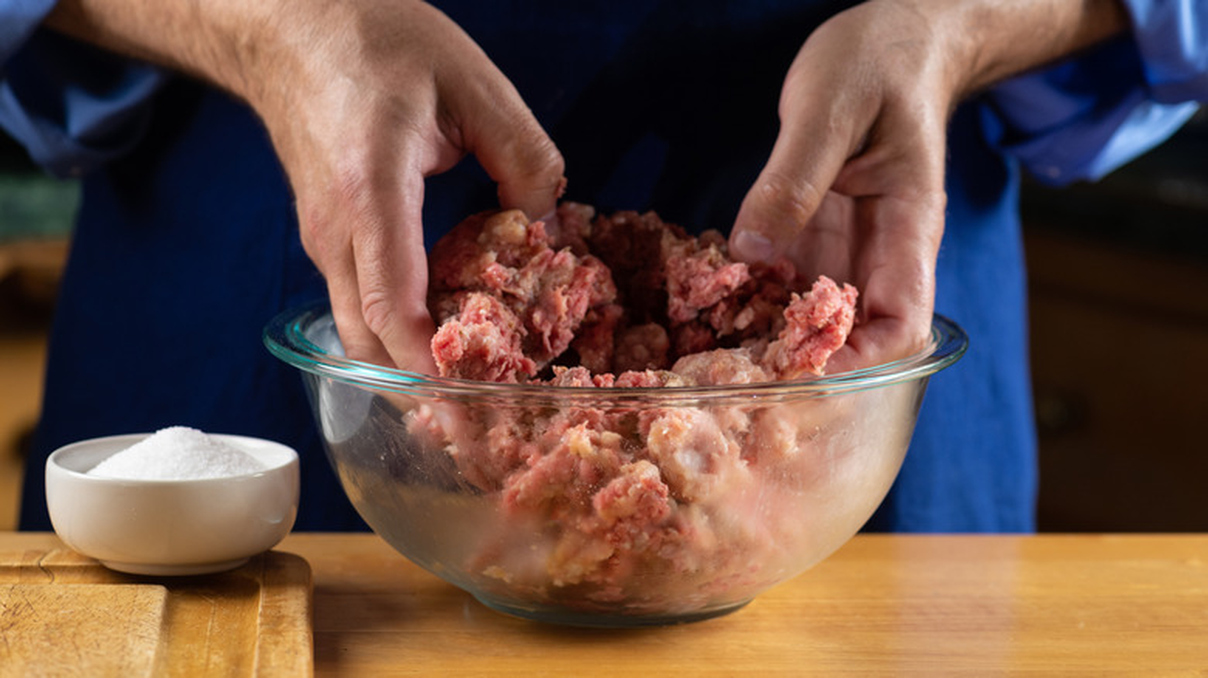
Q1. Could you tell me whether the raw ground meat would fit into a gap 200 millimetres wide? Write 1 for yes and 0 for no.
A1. 1

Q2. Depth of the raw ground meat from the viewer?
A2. 633 millimetres

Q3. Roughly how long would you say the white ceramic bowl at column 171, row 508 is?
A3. 94 millimetres

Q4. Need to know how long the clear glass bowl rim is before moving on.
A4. 252 millimetres

